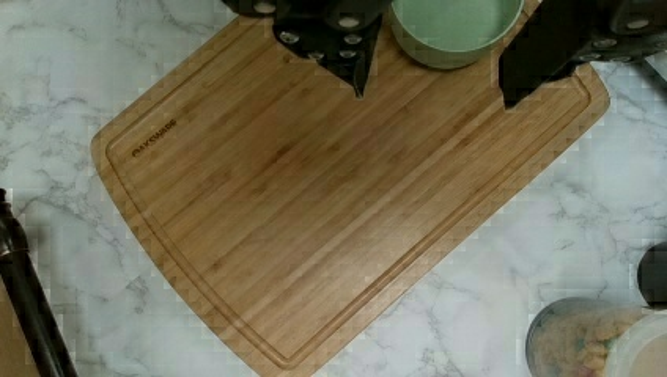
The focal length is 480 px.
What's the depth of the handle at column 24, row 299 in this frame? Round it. I'd estimate 14 inches.
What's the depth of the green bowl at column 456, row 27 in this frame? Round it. I'd estimate 18 inches.
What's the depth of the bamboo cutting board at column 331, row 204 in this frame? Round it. I'd estimate 17 inches.
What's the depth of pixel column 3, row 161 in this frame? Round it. I'd estimate 18 inches.
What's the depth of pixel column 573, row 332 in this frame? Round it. I'd estimate 14 inches.
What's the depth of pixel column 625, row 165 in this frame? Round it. I'd estimate 18 inches.
